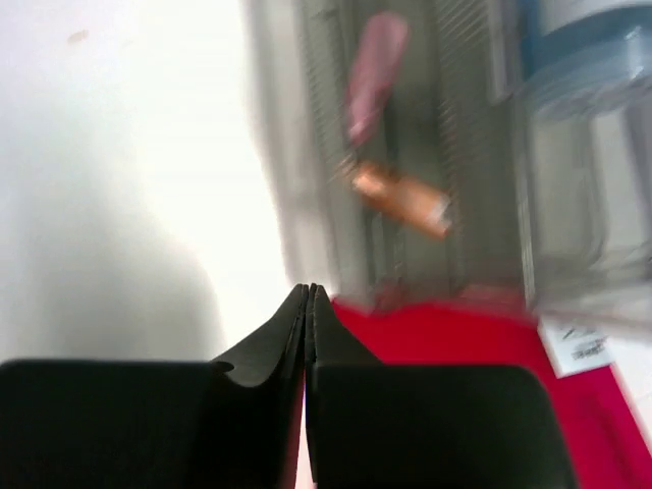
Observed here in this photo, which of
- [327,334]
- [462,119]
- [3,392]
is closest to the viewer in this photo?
[3,392]

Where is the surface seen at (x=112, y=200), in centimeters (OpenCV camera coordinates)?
(-14.1, -3.3, 26.1)

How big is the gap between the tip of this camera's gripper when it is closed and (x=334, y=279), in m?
0.16

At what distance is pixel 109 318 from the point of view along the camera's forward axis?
257 millimetres

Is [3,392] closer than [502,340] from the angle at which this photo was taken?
Yes

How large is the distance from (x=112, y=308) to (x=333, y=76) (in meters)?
0.23

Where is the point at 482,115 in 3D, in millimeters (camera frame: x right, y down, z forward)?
(73, -63, 185)

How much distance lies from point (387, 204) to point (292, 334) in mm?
167

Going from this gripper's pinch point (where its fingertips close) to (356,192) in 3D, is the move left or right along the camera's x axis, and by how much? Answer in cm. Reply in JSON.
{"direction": "right", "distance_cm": 2.4}

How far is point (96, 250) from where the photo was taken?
0.26 metres

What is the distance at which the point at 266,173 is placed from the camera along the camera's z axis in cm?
29.4

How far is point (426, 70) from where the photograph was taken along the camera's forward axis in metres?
0.27

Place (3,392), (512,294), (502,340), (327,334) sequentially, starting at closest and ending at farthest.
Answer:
1. (3,392)
2. (327,334)
3. (512,294)
4. (502,340)

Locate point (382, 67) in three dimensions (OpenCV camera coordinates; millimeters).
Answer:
(35, -113, 245)

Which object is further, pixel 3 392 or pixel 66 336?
pixel 66 336

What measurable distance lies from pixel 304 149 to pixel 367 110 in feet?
0.25

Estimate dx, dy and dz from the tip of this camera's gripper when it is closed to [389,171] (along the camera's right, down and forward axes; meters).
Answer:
(0.046, -0.066, 0.103)

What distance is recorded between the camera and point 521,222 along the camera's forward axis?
0.563ft

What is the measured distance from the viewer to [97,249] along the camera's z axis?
257 mm

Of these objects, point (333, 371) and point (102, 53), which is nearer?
point (333, 371)

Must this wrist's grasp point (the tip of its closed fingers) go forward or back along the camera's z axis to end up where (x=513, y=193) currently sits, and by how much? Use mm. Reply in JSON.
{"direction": "forward", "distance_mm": 23}

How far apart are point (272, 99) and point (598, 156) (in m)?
0.22

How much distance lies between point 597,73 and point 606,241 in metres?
0.12

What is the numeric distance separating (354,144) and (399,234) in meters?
0.07

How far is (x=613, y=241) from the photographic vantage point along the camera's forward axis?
25.4cm

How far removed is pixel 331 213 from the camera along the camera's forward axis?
309 millimetres

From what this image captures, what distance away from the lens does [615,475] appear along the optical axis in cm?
29.7
